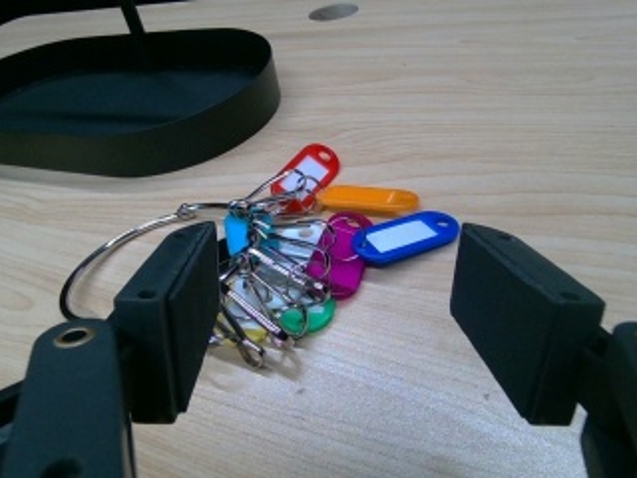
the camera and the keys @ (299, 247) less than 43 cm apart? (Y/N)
Y
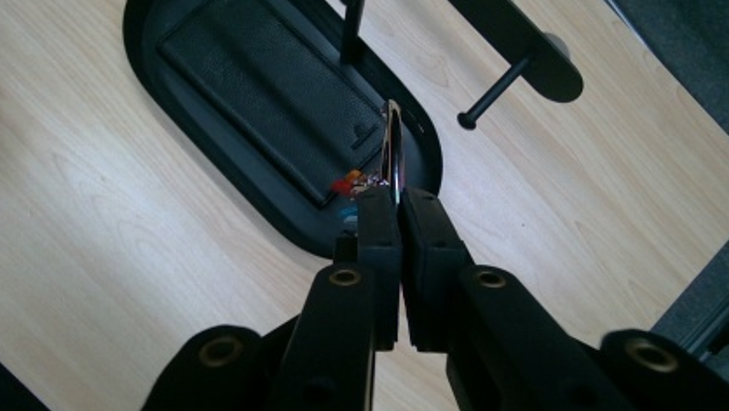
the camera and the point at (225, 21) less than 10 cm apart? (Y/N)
N
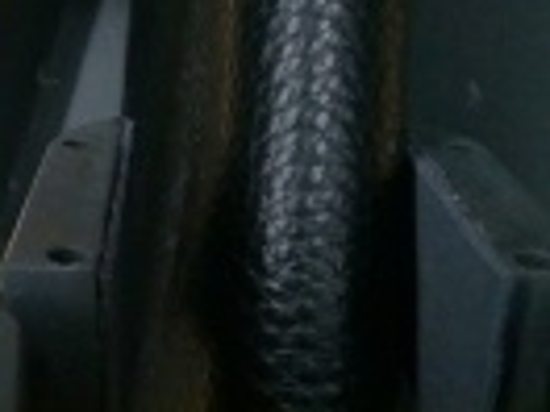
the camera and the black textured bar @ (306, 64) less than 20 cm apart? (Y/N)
Y
